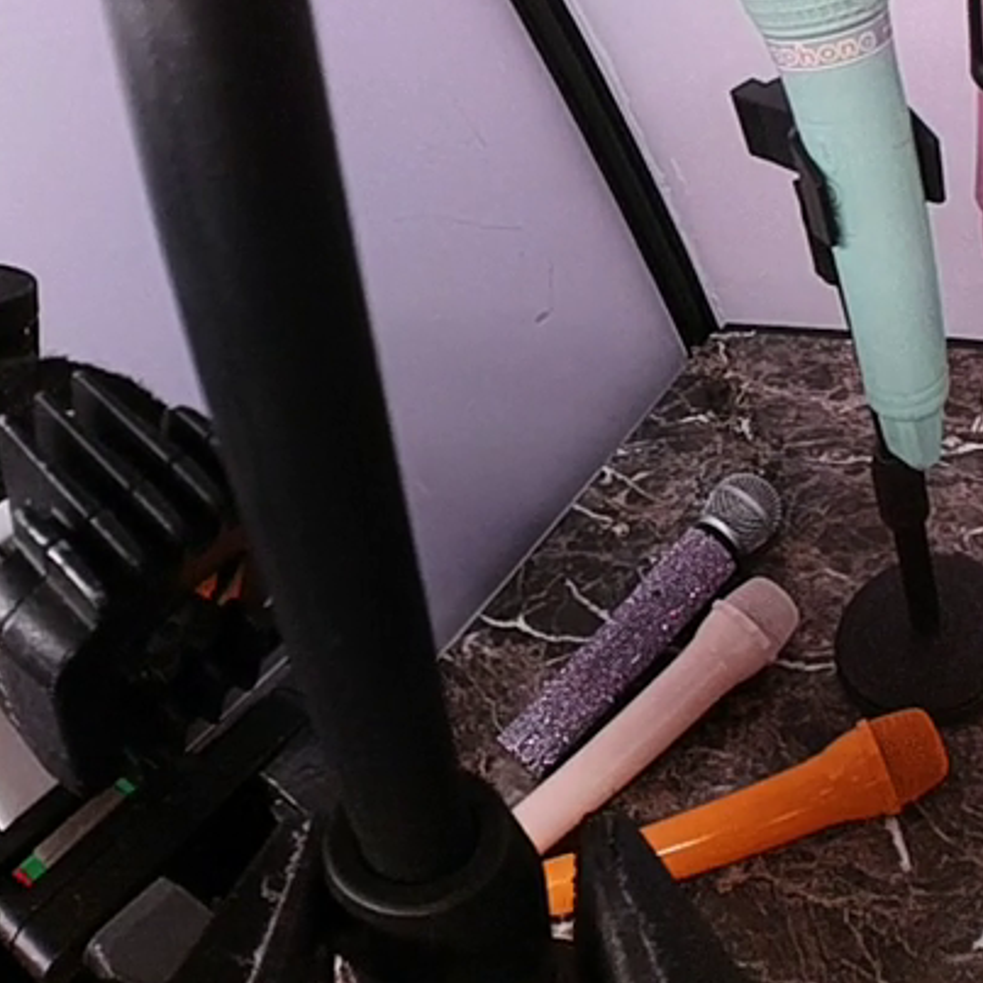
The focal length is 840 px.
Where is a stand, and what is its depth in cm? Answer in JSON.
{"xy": [245, 279], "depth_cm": 4.5}
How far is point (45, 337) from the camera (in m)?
0.472
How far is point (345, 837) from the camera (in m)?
0.073
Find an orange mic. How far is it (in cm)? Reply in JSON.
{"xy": [769, 798], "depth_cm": 35.3}
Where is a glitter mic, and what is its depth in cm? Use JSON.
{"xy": [647, 620], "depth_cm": 48.3}
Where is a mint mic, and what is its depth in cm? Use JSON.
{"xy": [842, 110], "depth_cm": 19.7}
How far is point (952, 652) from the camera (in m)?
0.371
